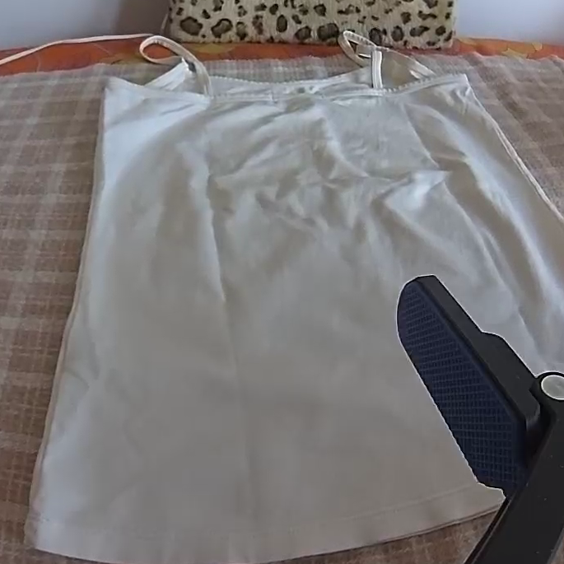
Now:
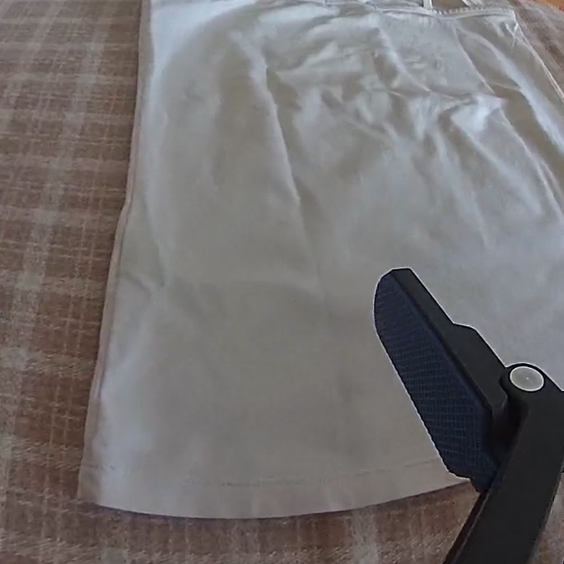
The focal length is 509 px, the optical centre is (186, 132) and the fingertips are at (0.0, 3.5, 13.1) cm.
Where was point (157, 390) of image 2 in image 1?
[90, 461]
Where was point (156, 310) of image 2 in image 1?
[91, 397]
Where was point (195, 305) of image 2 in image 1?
[126, 392]
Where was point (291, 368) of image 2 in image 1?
[205, 444]
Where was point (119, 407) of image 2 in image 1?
[57, 474]
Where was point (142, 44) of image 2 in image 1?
[96, 163]
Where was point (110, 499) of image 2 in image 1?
[45, 544]
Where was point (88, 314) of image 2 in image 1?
[39, 401]
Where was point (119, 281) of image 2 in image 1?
[63, 374]
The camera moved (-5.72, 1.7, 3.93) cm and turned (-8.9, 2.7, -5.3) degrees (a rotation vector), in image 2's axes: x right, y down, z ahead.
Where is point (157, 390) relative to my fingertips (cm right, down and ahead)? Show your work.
In image 1: (90, 461)
Lens distortion: too large to triangulate
Depth by eye ≈ 18.0 cm
Right of the camera ≈ -1.1 cm
Down from the camera ≈ 10.1 cm
From the fingertips = (right, down, depth) − fingertips = (-1.1, 10.1, 18.0) − (0.0, 3.5, 13.1) = (-1.1, 6.6, 4.9) cm
Is that point where the fingertips would close? no
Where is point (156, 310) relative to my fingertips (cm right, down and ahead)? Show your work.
In image 1: (91, 397)
Lens distortion: too large to triangulate
Depth by eye ≈ 20.6 cm
Right of the camera ≈ -1.3 cm
Down from the camera ≈ 7.6 cm
From the fingertips = (right, down, depth) − fingertips = (-1.3, 7.6, 20.6) − (0.0, 3.5, 13.1) = (-1.3, 4.1, 7.5) cm
Is that point where the fingertips would close? no
